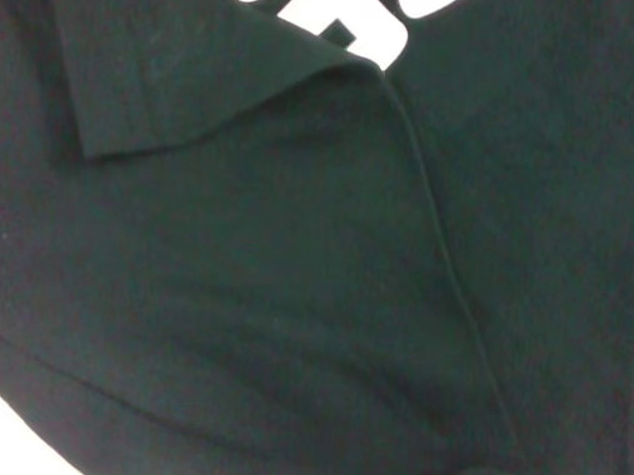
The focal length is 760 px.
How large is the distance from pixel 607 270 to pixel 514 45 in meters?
0.07

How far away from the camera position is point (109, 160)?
0.23 metres

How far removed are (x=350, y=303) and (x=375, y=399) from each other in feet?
0.09

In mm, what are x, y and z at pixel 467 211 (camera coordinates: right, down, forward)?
(45, -8, 229)

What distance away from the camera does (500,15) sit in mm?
240

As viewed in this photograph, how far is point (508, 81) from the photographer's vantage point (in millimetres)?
236

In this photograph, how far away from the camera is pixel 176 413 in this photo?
218 mm

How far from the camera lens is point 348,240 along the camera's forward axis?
0.747 feet

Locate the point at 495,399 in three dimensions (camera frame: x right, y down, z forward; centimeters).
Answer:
(5.1, 4.6, 21.8)

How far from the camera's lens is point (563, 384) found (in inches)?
8.61

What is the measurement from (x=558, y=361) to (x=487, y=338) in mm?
21

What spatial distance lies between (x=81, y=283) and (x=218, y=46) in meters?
0.08

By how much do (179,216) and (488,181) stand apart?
9.4 cm

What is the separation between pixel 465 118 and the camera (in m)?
0.23

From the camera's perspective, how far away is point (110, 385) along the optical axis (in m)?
0.22

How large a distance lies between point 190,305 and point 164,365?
0.02 meters

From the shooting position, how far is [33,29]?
0.24 metres

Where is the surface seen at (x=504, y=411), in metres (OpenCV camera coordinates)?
(0.053, 0.050, 0.218)
